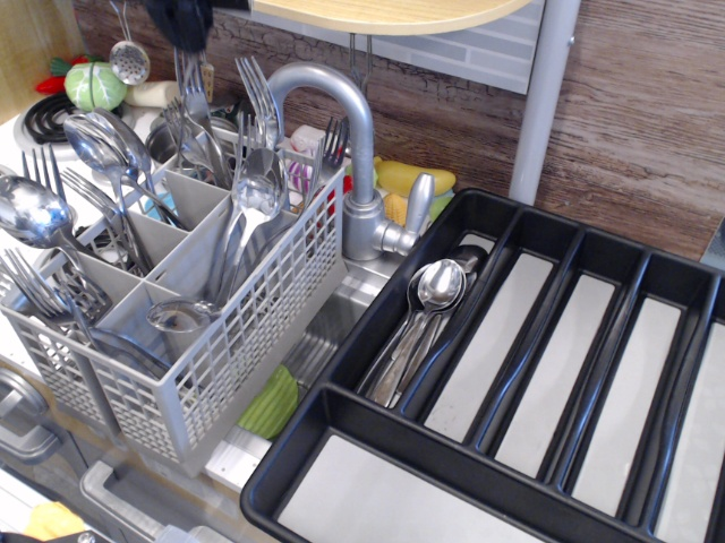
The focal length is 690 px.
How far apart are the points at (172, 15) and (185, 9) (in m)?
0.026
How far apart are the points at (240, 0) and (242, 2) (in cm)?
0.2
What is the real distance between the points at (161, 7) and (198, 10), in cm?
2.5
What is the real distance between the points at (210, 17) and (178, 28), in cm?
2.3
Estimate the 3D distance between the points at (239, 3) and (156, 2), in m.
0.052
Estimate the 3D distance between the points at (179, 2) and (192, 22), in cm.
1.6
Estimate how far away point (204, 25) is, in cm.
45.1
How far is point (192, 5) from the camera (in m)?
0.431
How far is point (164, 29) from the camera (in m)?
0.460
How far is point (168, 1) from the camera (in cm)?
44.7
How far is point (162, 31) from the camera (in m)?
0.462
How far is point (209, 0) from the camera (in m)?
0.438
